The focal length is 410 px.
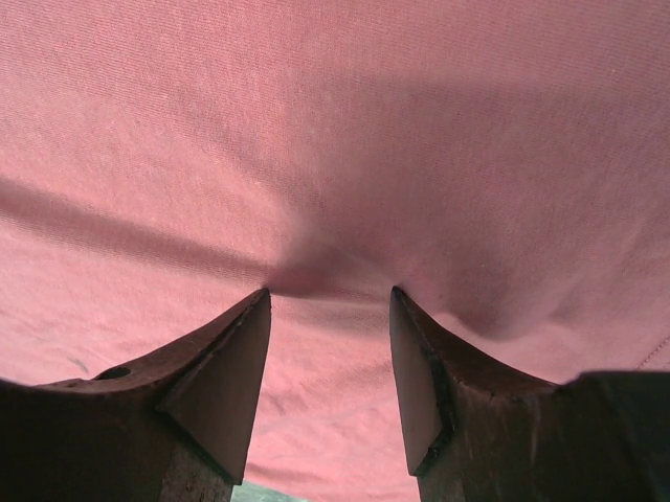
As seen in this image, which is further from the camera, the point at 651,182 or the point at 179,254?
the point at 179,254

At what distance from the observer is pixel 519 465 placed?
0.05 m

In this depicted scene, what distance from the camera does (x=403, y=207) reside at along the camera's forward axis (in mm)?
123

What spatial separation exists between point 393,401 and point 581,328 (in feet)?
0.30

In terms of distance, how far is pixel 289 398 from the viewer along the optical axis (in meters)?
0.22

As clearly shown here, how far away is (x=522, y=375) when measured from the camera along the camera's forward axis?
0.07 m

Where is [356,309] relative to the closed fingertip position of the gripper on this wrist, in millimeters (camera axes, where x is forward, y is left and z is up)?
(8, -10, -5)

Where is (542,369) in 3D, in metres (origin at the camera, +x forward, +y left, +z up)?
(0.159, -0.078, -0.047)

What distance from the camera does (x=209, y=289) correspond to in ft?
0.55

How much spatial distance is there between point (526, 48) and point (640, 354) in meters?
0.12

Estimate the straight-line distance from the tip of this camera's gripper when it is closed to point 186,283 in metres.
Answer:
0.06

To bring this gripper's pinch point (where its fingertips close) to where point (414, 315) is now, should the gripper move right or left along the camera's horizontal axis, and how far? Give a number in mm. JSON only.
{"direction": "right", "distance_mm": 25}

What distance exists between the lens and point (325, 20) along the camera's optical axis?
93mm

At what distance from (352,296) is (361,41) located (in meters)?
0.09

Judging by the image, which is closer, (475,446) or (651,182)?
(475,446)

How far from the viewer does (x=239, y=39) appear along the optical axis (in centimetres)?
10.0

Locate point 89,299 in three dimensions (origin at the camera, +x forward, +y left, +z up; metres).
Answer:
(0.192, 0.120, -0.024)

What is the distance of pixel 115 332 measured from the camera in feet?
0.68

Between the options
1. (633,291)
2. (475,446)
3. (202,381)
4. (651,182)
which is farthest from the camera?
(633,291)

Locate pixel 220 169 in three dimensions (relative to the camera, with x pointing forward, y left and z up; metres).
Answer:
(0.127, 0.038, 0.024)

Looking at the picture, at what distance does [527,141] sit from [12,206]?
0.606ft

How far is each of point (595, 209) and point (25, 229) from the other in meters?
0.21

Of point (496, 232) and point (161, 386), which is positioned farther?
point (496, 232)

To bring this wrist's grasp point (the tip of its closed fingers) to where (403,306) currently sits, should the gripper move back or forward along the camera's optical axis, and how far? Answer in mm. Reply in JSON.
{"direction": "back", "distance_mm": 26}

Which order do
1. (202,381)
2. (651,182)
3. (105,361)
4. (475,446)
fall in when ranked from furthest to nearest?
(105,361) → (651,182) → (202,381) → (475,446)

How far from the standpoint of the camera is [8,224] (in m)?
0.17

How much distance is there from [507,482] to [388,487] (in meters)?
0.26
